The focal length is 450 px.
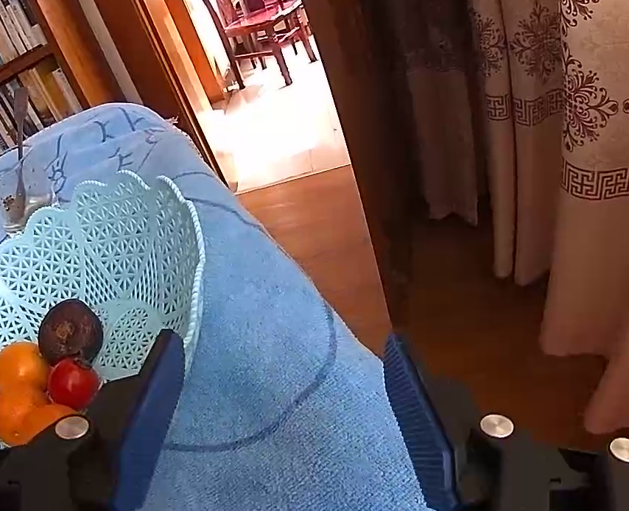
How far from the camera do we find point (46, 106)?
1155 mm

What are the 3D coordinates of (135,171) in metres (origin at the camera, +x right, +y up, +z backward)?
(-0.160, 0.074, -0.381)

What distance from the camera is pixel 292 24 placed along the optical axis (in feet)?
8.80

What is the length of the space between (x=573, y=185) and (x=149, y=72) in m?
1.25

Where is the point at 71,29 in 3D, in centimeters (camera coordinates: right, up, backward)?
(-69.0, 64.4, -104.3)

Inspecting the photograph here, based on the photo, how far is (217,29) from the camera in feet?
8.22

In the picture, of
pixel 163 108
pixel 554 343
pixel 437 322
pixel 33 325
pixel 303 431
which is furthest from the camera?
pixel 163 108

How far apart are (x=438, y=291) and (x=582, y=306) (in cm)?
41.3

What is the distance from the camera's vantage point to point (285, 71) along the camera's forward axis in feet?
8.31

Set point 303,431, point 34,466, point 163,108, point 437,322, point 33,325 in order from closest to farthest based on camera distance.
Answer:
point 34,466
point 303,431
point 33,325
point 437,322
point 163,108

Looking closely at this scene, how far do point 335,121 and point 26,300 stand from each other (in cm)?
191.5

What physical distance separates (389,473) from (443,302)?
921 millimetres

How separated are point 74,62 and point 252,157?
3.271 ft

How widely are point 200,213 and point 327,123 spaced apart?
1.86m

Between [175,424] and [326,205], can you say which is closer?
[175,424]

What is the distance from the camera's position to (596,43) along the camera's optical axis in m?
0.40

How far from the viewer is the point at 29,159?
35.7 centimetres

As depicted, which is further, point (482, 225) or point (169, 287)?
point (482, 225)

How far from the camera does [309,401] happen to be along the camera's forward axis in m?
0.17

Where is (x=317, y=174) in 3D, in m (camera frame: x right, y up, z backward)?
(0.011, 0.306, -1.710)

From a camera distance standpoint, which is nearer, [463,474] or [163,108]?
[463,474]

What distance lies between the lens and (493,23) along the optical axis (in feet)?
2.05

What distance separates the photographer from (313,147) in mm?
1885
